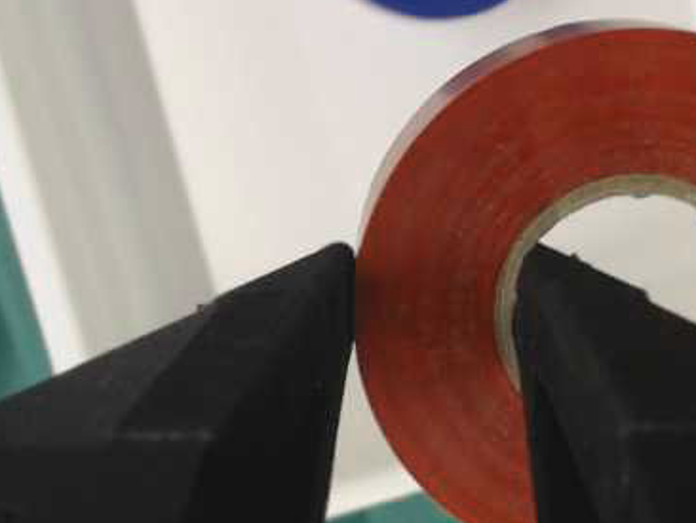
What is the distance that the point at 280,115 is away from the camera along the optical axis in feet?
1.136

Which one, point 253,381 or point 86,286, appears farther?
point 86,286

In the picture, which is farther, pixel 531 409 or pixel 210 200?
pixel 210 200

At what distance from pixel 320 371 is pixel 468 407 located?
22 mm

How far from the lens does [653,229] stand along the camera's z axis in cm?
36.3

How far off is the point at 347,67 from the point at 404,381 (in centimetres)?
20.3

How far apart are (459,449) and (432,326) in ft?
0.057

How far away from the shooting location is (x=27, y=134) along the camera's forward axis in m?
0.306

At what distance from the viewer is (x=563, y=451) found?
0.128 metres

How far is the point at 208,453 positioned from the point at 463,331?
6.8 centimetres

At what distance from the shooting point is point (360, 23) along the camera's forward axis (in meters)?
0.344

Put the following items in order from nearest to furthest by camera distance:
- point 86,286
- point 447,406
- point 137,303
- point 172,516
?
1. point 172,516
2. point 447,406
3. point 86,286
4. point 137,303

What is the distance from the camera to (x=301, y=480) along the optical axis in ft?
0.443

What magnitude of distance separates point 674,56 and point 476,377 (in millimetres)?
47

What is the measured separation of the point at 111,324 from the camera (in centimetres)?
32.8

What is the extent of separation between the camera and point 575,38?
144 millimetres

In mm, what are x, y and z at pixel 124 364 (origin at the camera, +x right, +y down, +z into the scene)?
(-19, 9, 109)

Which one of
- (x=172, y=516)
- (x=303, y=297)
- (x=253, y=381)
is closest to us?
(x=172, y=516)

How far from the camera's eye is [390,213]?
0.150m

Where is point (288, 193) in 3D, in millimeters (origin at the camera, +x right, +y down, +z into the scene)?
(-17, -19, 350)

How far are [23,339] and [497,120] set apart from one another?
0.758 feet

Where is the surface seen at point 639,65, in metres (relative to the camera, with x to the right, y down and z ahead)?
(0.035, -0.023, 0.145)

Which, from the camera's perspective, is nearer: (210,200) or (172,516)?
(172,516)
